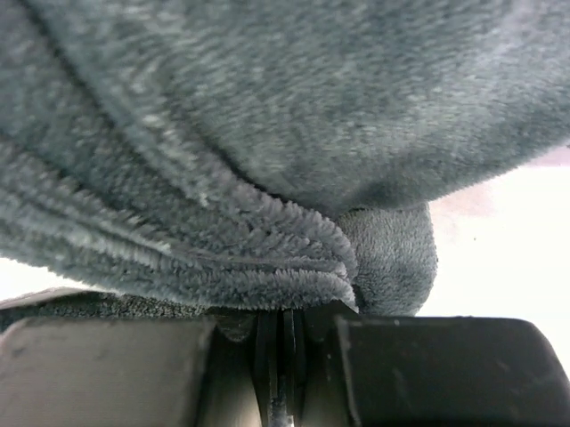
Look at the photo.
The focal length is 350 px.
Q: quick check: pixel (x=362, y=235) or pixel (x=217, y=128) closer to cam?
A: pixel (x=217, y=128)
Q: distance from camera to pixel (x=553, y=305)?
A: 213 millimeters
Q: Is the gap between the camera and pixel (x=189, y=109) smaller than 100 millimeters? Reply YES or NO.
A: YES
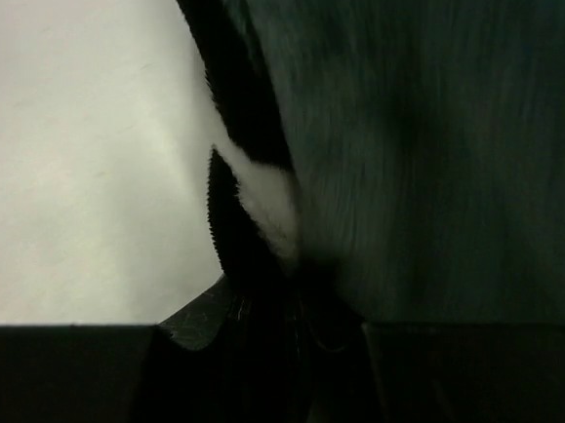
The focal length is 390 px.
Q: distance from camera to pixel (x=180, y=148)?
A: 288 millimeters
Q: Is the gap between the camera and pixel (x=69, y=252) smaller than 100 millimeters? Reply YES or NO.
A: NO
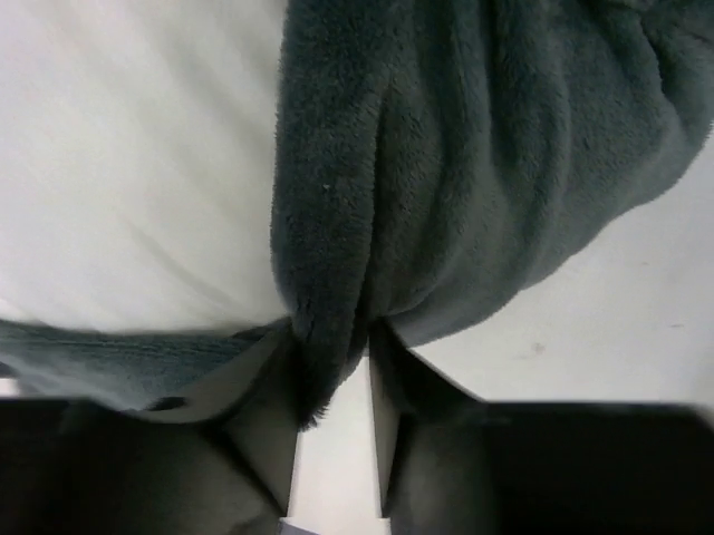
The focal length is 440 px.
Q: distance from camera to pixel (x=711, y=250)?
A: 243 millimeters
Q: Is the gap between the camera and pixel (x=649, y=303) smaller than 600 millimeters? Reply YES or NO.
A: YES
